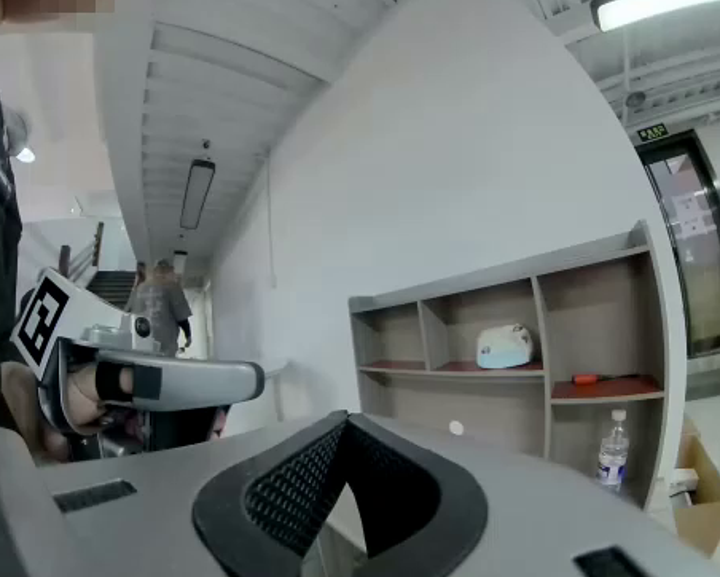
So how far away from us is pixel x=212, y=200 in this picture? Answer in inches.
92.2 inches.
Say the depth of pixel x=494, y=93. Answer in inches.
23.3 inches.
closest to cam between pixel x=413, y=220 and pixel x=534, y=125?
Pixel x=534, y=125.
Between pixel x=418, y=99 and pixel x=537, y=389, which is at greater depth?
Pixel x=418, y=99.
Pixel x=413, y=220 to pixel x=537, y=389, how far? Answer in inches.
25.8 inches.
